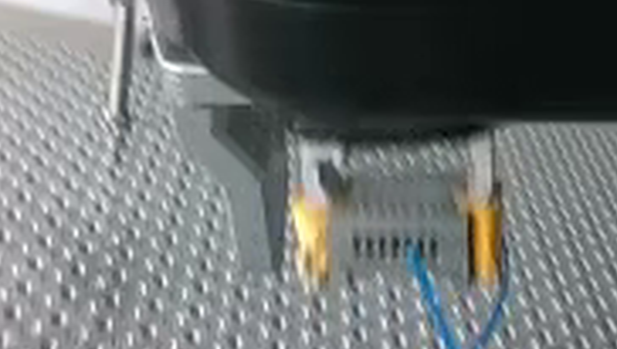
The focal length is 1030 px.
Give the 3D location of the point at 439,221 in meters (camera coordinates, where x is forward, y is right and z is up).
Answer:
(0.315, 0.040, -0.015)

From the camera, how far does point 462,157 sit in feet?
1.02

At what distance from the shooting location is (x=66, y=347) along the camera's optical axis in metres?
0.47

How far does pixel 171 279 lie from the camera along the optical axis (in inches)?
20.63

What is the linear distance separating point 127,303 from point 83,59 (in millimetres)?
291

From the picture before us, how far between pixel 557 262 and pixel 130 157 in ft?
0.86

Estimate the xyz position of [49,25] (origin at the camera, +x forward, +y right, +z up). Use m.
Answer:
(0.786, -0.192, 0.111)

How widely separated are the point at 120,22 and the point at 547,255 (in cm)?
29.6

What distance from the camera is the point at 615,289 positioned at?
591mm

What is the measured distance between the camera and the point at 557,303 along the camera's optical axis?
1.855 ft

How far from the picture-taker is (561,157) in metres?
0.74

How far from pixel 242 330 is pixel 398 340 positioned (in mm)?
79

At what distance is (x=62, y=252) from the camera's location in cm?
52.9

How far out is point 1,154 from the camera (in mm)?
604

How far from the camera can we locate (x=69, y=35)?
77.6 cm

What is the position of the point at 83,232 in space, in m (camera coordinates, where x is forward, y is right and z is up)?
(0.547, -0.117, -0.030)

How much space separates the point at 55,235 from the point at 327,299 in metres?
0.14
